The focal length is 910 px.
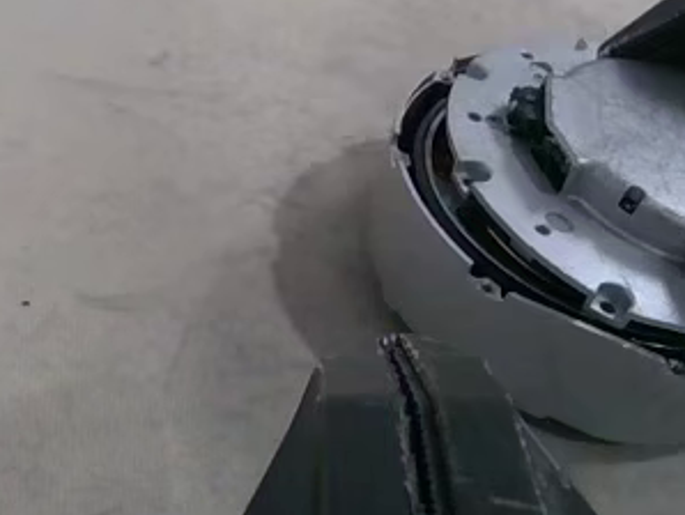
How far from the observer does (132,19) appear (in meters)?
0.221

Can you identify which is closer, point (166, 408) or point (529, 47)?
point (166, 408)

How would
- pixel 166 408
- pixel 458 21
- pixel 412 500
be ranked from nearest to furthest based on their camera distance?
pixel 412 500, pixel 166 408, pixel 458 21

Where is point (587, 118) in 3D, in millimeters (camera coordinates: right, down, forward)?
(46, -26, 175)

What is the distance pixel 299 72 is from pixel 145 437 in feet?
0.368

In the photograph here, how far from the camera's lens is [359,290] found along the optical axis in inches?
6.99

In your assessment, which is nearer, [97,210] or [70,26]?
[97,210]

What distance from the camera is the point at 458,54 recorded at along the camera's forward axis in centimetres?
24.8

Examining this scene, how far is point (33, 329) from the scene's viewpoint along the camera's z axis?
150 millimetres

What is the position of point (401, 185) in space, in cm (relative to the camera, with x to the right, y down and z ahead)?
(1.0, -1.3, 16.8)

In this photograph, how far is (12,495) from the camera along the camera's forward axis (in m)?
0.128

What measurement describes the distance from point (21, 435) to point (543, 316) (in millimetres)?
85

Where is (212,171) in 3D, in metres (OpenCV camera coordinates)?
(-0.028, -0.018, 0.191)

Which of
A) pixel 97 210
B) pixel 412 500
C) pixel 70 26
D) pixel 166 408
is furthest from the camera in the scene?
pixel 70 26

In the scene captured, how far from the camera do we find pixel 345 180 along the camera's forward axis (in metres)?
0.199

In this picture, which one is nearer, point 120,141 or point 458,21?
point 120,141

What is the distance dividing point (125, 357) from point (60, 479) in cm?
2.6

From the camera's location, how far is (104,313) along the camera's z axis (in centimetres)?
15.6

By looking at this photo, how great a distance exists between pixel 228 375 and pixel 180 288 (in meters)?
0.021

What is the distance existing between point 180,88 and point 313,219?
4.7cm

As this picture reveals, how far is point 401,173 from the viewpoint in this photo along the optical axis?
6.64 inches

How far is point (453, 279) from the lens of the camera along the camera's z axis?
0.159 m

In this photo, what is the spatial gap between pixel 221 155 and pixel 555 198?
7.2cm
